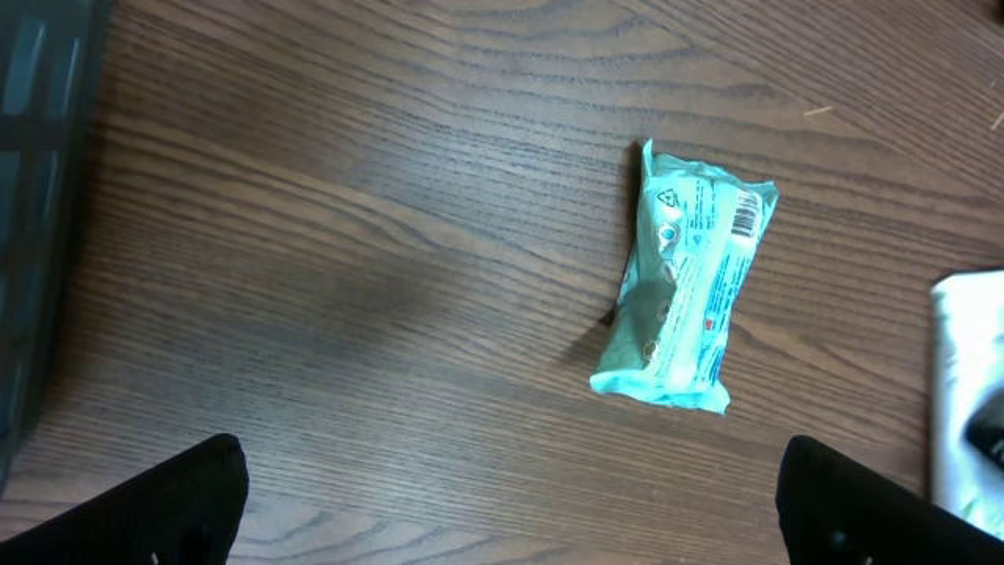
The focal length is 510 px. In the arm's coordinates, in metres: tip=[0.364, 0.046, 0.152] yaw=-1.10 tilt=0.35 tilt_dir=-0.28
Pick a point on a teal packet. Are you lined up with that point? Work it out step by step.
Teal packet: pixel (706, 211)
Going straight down, the gripper lands at: (423, 288)
Error right in the image ≈ 0.131 m
Error up in the image ≈ 0.039 m
Image right, in the arm's axes = (cos(yaw), sin(yaw)) = (cos(-1.10), sin(-1.10)) = (0.454, -0.891)
Image up, in the arm's axes = (-sin(yaw), cos(yaw)) = (0.891, 0.454)
Move = error right · image right + error up · image up = 0.131 · (0.454, -0.891) + 0.039 · (0.891, 0.454) = (0.094, -0.099) m
New position = tip + move = (0.364, 0.046) + (0.094, -0.099) = (0.458, -0.053) m
Distance to move = √(0.094² + (-0.099)²) = 0.137 m
Lined up (within 0.02 m)? 0.137 ≥ 0.02, so no
